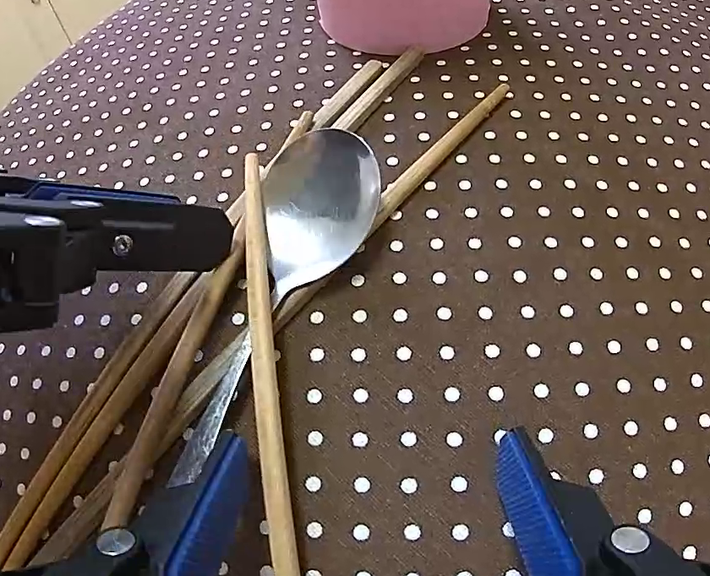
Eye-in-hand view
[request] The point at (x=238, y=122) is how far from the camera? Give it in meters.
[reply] Estimated at 0.196 meters.
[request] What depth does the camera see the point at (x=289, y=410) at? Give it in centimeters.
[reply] Roughly 13.5 centimeters from the viewpoint.
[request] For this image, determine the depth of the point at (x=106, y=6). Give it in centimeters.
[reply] It's roughly 89.2 centimeters from the lens.
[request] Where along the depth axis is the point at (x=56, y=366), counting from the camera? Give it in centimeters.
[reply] Depth: 15.1 centimeters.
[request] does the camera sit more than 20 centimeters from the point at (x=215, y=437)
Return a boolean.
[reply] false
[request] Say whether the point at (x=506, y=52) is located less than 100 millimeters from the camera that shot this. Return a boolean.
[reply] false
